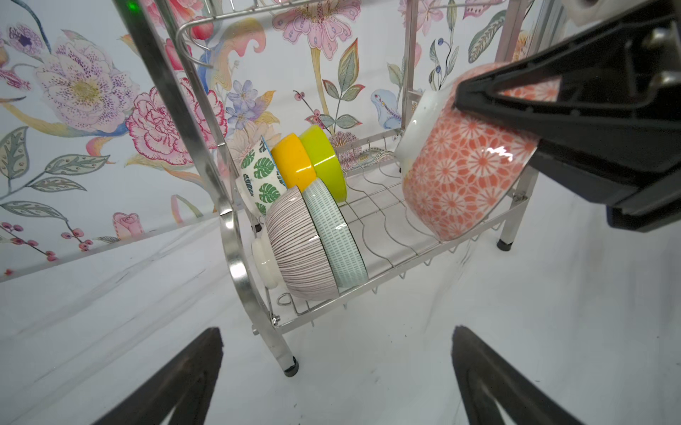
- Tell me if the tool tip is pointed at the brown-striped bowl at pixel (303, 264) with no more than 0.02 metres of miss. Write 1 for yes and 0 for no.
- 0
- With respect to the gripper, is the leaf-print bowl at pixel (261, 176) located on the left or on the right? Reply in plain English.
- To reach the leaf-print bowl at pixel (261, 176), the hand has to go left.
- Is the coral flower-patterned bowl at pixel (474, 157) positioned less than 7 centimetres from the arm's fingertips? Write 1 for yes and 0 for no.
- 0
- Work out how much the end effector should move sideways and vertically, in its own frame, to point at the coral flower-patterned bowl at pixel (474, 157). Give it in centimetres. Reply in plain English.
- To center the coral flower-patterned bowl at pixel (474, 157) on the tool axis, the gripper moves 7.2 centimetres right and 5.4 centimetres up.
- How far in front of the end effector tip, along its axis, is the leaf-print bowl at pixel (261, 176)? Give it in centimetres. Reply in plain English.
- Along the tool axis, the leaf-print bowl at pixel (261, 176) sits beyond the tool tip by 20.3 centimetres.
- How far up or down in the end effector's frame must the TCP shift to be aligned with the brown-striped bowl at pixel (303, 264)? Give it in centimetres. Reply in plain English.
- The TCP, moving up or down in the tool frame to center on the brown-striped bowl at pixel (303, 264), needs to go 3.8 centimetres down.
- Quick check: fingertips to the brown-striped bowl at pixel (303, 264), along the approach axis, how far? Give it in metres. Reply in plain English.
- For the fingertips to be even with the brown-striped bowl at pixel (303, 264), the arm must advance 0.093 metres.
